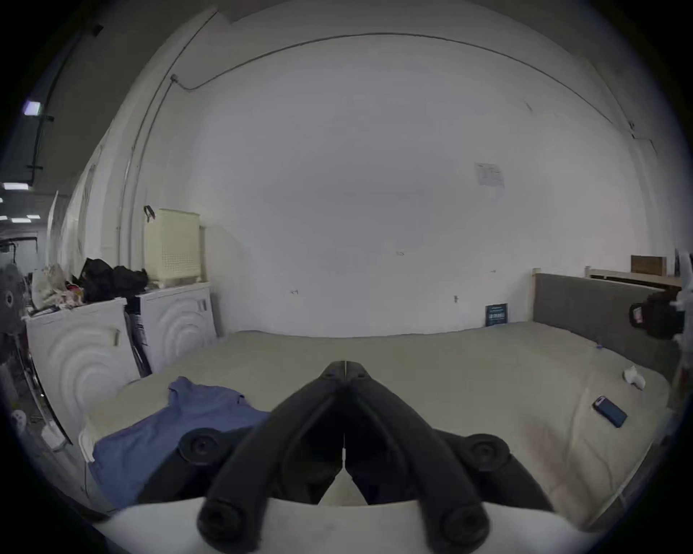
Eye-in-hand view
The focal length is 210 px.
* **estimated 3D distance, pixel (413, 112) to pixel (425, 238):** 0.90m
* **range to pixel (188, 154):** 1.28m
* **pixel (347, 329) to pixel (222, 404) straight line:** 0.83m
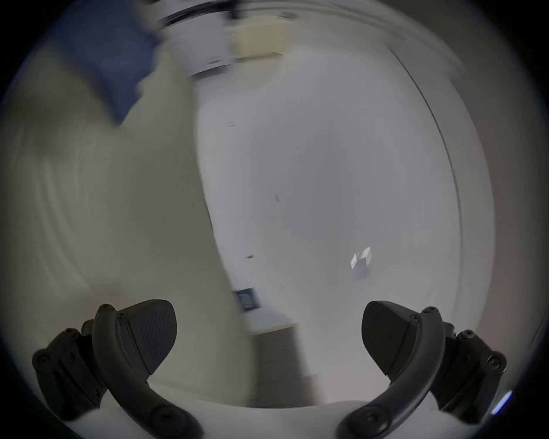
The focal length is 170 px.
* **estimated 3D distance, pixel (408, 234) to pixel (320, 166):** 1.00m
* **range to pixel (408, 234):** 1.16m
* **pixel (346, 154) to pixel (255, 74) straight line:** 1.07m
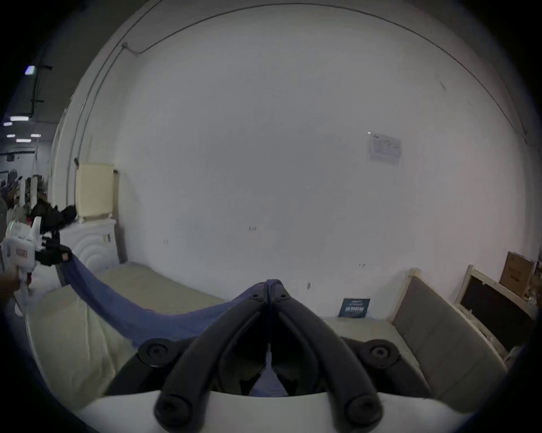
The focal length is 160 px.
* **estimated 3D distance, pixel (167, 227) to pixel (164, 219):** 0.06m
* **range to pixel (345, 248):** 0.78m
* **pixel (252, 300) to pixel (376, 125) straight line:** 1.02m
